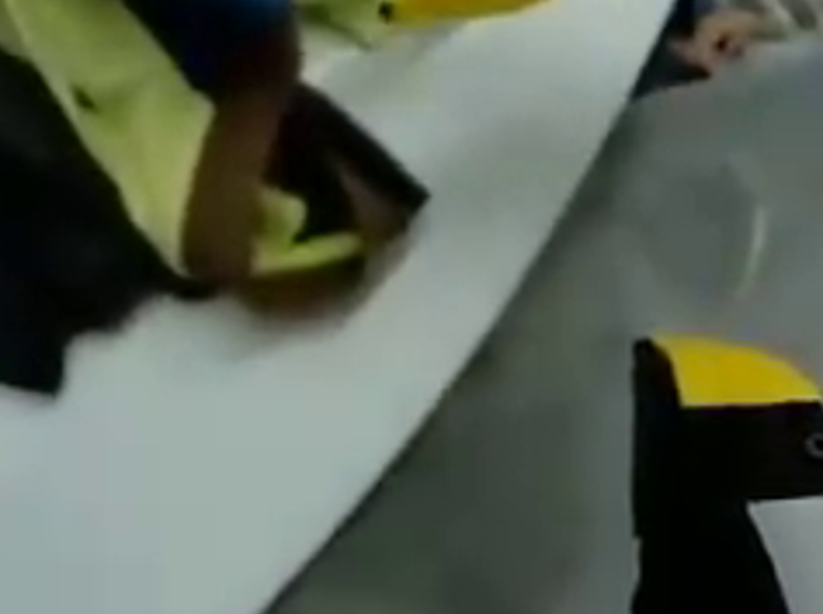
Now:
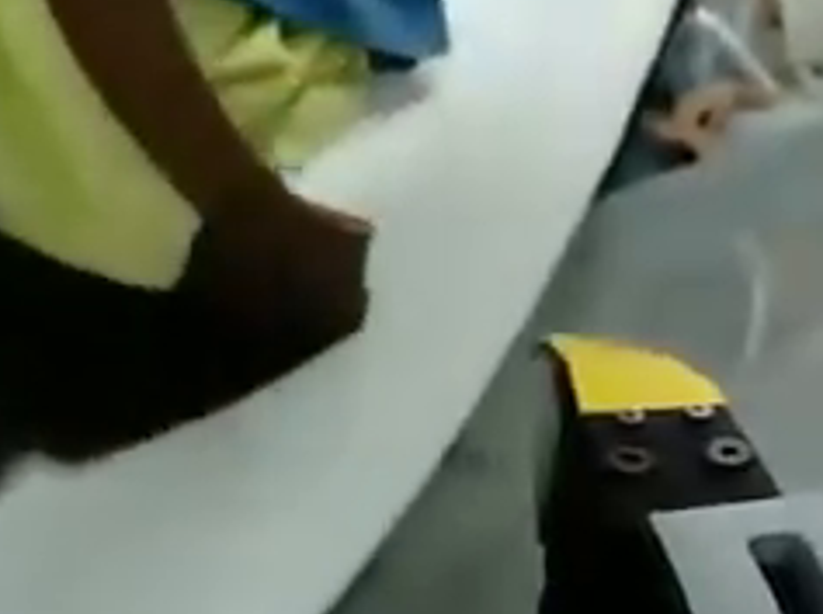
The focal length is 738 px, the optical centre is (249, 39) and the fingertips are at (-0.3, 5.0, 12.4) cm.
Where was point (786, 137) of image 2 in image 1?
[799, 71]
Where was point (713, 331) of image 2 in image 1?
[717, 243]
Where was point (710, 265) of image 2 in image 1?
[720, 180]
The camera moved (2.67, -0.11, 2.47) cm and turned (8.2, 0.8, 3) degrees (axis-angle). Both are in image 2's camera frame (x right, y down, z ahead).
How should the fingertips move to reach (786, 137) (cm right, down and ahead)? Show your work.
Match in image 1: (799, 71)
Lens distortion: too large to triangulate
Depth ≈ 25.1 cm
Right of the camera ≈ 22.9 cm
Down from the camera ≈ 4.2 cm
Offset = (right, down, depth) - fingertips = (22.9, 4.2, 25.1) - (-0.3, 5.0, 12.4) = (23.2, -0.8, 12.7) cm
Between the fingers? no
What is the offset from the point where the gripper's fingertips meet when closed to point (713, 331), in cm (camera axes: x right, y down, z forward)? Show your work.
Match in image 1: (717, 243)
Lens distortion: too large to triangulate
Depth ≈ 23.0 cm
Right of the camera ≈ 18.2 cm
Down from the camera ≈ 11.5 cm
Offset = (right, down, depth) - fingertips = (18.2, 11.5, 23.0) - (-0.3, 5.0, 12.4) = (18.5, 6.5, 10.6) cm
Between the fingers? no
